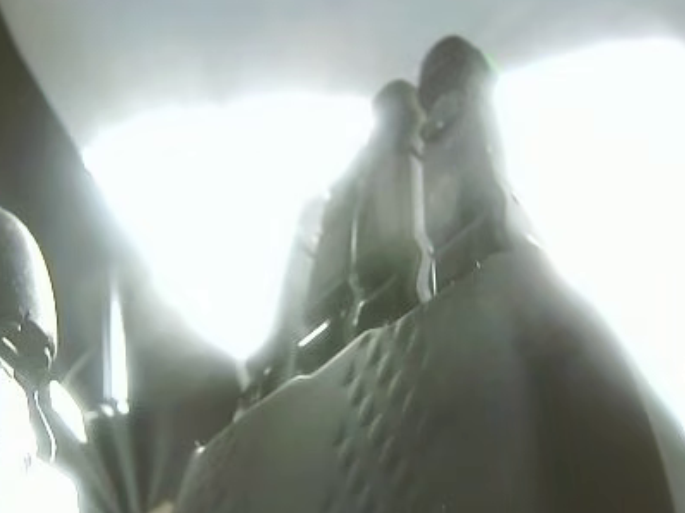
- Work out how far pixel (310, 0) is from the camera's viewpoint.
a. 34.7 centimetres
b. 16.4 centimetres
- a
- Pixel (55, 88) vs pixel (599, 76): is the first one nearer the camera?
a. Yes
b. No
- b
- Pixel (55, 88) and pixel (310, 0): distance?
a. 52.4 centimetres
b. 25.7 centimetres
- b
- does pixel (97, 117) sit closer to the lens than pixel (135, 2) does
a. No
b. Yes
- a
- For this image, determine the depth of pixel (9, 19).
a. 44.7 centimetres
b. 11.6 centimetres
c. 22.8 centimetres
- a
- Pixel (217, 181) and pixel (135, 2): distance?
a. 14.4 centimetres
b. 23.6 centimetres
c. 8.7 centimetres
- a
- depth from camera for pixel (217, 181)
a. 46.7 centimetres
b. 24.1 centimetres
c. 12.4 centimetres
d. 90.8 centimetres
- a
